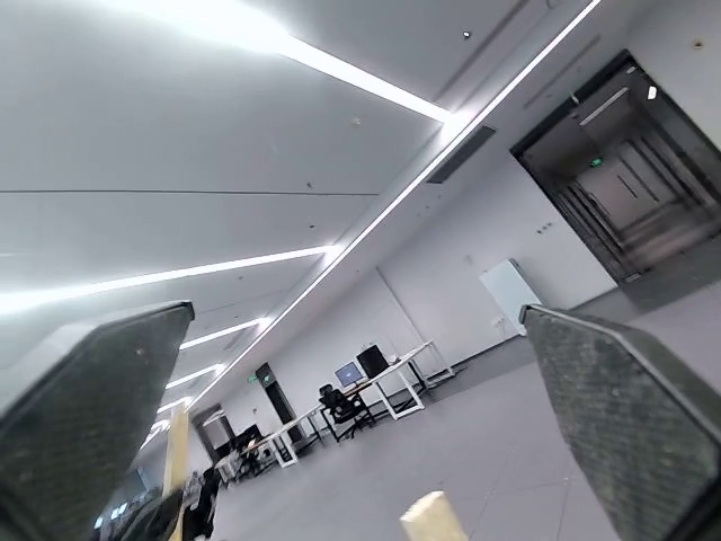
Which is closer to where the photo was taken from, the point at <21, 111> or the point at <553, 313>? Reply in plain English.
The point at <553, 313> is closer.
The point at <79, 54>: less than 220 centimetres from camera? (Y/N)
Y.
Which would the camera see as farther away: the point at <73, 49> or the point at <614, 347>? Reply in plain English.
The farther one is the point at <73, 49>.
